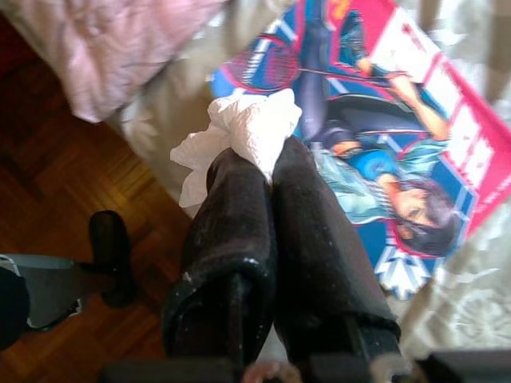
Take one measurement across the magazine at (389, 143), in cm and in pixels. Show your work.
Actual size ≈ 20.6 cm
Edge pixels: (280, 19), (469, 234)
Apparent size = √((469 - 280)² + (234 - 19)²) = 286 px
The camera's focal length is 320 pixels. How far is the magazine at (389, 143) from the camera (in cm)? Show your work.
Depth = focal length · actual size / apparent size = 320 · 20.6 / 286 = 23.0 cm
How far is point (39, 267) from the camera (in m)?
0.41
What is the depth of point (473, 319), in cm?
24.4
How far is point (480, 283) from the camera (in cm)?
24.2
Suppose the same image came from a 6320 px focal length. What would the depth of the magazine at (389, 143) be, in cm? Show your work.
Depth = focal length · actual size / apparent size = 6320 · 20.6 / 286 = 455.2 cm
